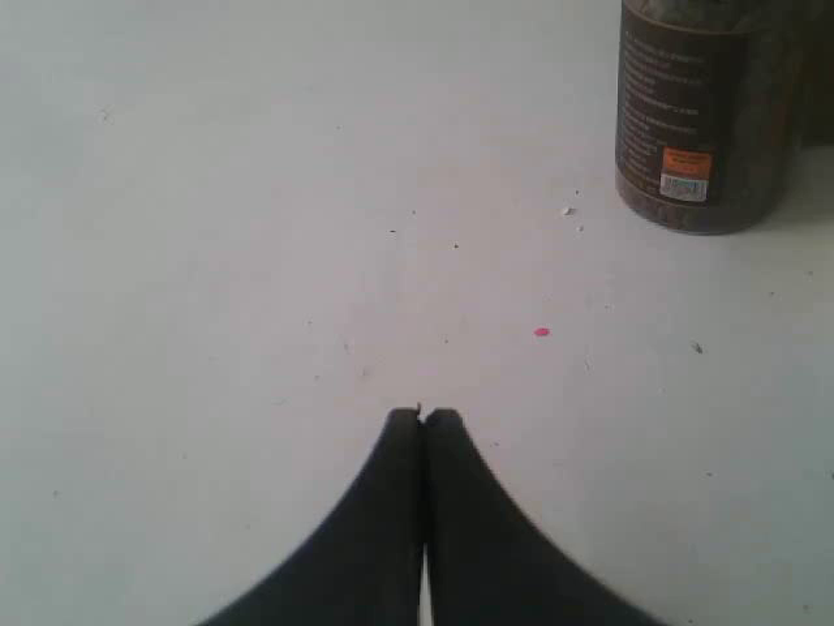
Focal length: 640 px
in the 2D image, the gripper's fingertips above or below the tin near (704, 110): below
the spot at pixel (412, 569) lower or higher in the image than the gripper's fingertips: lower
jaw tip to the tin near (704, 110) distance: 19.5cm
